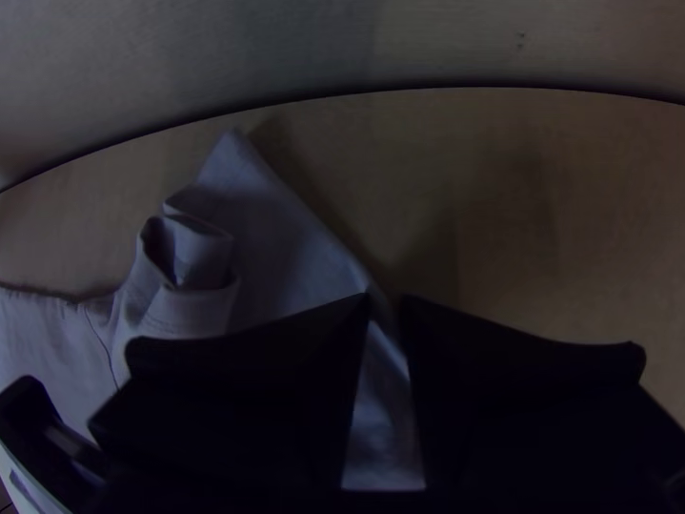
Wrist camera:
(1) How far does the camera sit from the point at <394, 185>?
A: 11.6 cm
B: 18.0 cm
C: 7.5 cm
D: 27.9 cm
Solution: A
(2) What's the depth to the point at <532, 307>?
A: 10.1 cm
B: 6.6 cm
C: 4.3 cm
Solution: A
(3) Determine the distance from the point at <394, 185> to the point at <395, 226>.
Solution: 1.5 cm
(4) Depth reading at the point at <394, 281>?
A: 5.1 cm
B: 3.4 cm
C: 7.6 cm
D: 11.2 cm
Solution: D
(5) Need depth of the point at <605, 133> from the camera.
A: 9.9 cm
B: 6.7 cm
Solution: A
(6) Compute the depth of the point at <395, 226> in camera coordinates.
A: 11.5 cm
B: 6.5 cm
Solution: A
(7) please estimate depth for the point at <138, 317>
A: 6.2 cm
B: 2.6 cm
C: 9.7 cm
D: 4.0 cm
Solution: C
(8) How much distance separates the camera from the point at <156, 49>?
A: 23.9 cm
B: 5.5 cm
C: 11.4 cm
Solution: C
